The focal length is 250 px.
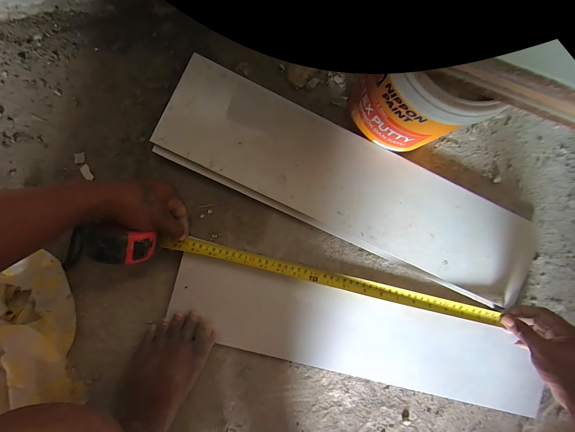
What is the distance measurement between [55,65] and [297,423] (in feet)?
2.15

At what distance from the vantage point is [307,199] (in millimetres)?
365

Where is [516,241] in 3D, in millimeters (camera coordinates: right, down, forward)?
(360, 40, 392)

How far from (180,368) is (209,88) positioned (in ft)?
1.27

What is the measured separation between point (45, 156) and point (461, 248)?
0.65 metres

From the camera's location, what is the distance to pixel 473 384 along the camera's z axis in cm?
42.0

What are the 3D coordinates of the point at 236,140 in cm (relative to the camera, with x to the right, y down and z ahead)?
(-7.4, -10.9, 36.0)

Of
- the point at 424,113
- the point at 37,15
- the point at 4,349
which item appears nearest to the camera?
the point at 424,113

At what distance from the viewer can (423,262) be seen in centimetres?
38.2

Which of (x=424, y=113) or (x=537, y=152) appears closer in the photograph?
(x=424, y=113)

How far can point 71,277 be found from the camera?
359mm

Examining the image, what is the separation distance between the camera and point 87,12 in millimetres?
377

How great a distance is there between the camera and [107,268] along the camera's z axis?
0.37m

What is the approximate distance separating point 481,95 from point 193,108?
0.34 meters

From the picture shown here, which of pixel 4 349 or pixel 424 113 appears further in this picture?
pixel 4 349

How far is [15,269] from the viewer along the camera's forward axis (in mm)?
336

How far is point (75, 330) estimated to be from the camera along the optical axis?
35.1cm

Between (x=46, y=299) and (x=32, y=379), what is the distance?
0.321ft

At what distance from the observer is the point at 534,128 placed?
423mm

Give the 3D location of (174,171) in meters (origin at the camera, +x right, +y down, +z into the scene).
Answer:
(-0.168, -0.066, 0.373)

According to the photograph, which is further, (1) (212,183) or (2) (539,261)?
(2) (539,261)

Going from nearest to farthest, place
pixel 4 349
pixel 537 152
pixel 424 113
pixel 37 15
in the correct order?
pixel 424 113
pixel 4 349
pixel 37 15
pixel 537 152

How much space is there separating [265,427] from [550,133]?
2.206ft
